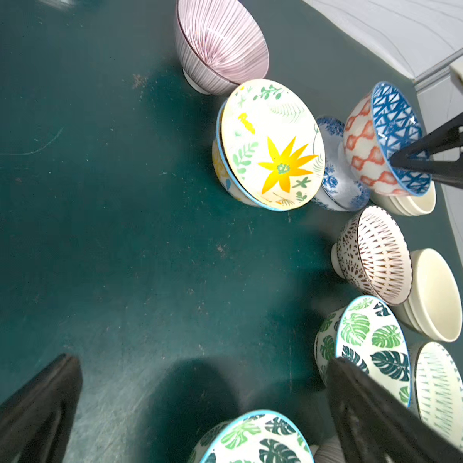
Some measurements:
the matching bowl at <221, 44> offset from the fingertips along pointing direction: 30.3 centimetres.
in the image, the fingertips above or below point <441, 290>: Below.
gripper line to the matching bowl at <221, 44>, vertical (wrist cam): Up: 12.9 centimetres.
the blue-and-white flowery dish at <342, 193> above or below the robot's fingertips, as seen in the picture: Above.
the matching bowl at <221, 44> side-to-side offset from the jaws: Right: 2.0 centimetres.
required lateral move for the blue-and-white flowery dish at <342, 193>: Right.
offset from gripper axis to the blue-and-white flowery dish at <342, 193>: Right: 17.7 centimetres and down: 2.8 centimetres.
